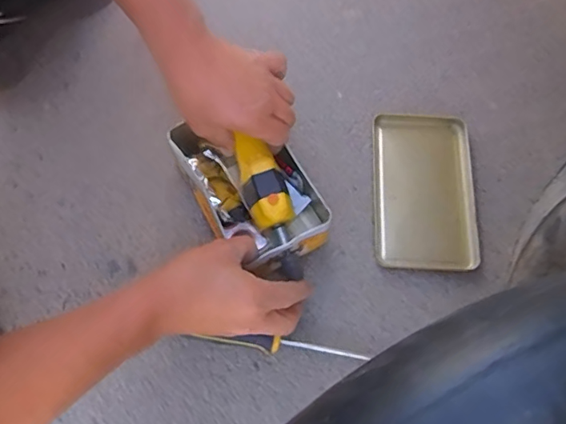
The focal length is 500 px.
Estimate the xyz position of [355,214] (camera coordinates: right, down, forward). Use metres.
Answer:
(0.075, 0.003, 0.516)

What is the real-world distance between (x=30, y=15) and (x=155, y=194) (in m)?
0.239

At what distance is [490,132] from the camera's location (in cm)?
55.5

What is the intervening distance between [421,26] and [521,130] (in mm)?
177

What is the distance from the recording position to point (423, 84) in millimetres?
582

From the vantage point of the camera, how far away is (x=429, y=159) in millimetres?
538

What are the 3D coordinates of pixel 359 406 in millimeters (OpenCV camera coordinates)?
(27, 68, 175)

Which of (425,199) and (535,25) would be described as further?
(535,25)

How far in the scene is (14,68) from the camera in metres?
0.571

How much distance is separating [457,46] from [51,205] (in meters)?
0.500

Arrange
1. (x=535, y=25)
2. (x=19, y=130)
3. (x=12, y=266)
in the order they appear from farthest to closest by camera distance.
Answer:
1. (x=535, y=25)
2. (x=19, y=130)
3. (x=12, y=266)

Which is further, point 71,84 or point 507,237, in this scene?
point 71,84

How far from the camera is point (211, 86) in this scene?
0.400 m

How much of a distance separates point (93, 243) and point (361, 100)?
0.330m

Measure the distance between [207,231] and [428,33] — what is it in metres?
0.364

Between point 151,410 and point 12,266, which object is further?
point 12,266

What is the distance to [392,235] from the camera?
50.7 centimetres

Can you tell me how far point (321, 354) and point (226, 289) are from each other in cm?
13.6

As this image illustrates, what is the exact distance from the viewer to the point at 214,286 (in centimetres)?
38.1

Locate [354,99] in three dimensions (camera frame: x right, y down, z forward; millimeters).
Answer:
(82, -130, 568)

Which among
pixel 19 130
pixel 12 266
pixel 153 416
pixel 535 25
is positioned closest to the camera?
pixel 153 416

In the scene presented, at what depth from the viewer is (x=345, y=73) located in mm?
580

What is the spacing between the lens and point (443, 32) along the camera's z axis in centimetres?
60.7
